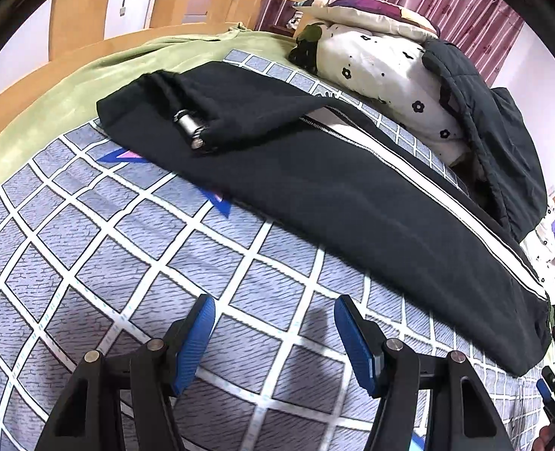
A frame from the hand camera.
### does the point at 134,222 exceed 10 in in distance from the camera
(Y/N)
N

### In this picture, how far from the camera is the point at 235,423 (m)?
0.081 m

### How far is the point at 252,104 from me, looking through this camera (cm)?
22.4 cm

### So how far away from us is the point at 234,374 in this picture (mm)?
97 mm

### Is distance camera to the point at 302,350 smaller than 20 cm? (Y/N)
Y

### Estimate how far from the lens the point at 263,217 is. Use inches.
6.5 in

